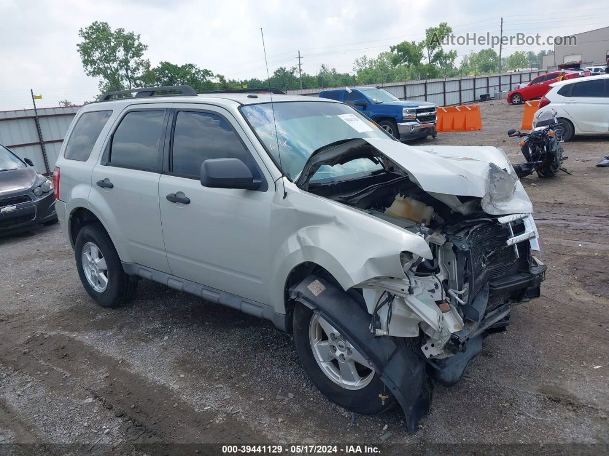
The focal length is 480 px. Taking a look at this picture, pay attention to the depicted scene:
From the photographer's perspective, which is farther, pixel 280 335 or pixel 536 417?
pixel 280 335

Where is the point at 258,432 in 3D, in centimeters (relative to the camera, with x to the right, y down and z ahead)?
(-29, 130, 304)

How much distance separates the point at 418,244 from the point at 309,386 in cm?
151

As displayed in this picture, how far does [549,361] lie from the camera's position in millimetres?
3580

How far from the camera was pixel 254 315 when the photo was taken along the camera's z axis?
3.60 metres

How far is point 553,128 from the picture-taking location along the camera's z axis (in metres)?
9.66

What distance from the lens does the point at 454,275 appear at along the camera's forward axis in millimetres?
2961

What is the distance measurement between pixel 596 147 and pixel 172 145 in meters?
12.2

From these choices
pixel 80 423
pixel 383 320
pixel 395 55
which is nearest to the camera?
pixel 383 320

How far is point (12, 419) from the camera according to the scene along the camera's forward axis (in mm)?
3348

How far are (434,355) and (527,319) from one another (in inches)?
73.8

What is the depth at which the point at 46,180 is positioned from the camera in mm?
9328

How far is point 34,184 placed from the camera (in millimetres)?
8906

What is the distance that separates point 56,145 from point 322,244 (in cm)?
1794

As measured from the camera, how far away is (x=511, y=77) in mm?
42125

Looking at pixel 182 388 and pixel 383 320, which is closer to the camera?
pixel 383 320

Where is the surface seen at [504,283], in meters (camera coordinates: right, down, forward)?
(1.38, 0.38, 3.30)

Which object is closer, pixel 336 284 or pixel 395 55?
pixel 336 284

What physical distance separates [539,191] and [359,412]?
7.29 meters

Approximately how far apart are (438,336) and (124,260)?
10.5ft

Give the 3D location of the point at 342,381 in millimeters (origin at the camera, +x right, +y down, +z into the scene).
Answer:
(249, 1005, 3115)

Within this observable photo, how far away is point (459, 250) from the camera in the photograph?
2934 millimetres

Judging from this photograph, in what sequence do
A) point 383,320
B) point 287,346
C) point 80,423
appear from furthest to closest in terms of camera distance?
point 287,346 → point 80,423 → point 383,320
